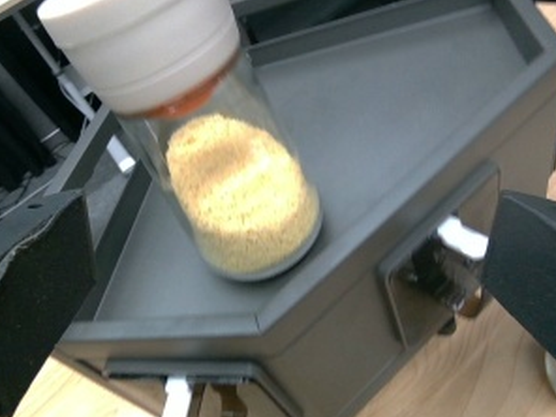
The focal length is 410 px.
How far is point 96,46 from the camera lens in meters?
0.129

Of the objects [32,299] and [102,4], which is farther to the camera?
[102,4]

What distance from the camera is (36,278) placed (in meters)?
0.071

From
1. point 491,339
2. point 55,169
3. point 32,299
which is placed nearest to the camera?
point 32,299

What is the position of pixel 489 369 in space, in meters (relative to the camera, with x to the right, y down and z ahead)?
(0.118, 0.090, 0.236)

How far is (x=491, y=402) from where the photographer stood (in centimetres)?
22.5

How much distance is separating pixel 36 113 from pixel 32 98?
0.074 m

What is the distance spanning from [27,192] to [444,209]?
6.257 ft

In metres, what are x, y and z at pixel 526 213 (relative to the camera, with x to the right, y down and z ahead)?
(0.050, 0.001, 0.086)

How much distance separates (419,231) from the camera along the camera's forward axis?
17.7 cm

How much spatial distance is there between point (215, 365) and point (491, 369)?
0.164 metres

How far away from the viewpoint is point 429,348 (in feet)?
0.824

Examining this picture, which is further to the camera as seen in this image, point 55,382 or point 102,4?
point 55,382

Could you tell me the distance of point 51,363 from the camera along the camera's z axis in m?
0.319

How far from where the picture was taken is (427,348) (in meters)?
0.251

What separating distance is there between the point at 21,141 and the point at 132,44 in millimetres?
1919

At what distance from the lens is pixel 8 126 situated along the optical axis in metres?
1.659
